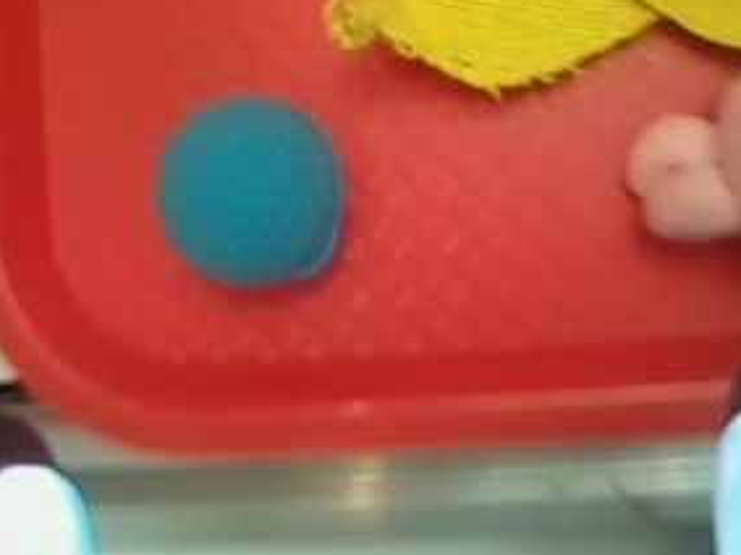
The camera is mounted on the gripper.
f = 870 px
the blue ball at x=252, y=174 grip opening ... 3.7 cm
